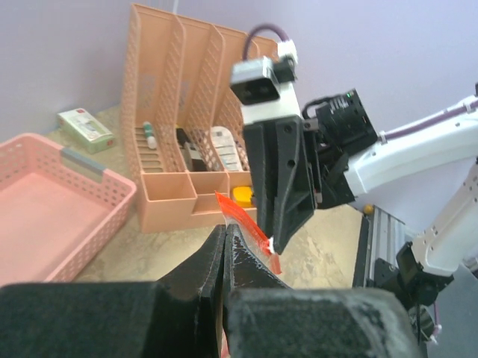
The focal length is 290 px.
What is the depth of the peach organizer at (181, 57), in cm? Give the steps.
Physical size ≈ 41.5 cm
Edges: (182, 16), (188, 227)
Size in the image = √((188 - 182)² + (227 - 16)²) = 211 px
Depth = focal length × physical size / size in the image = 290 × 41.5 / 211 = 57.0 cm
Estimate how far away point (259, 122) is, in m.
0.29
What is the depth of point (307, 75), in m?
0.71
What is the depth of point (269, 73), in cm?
26.1
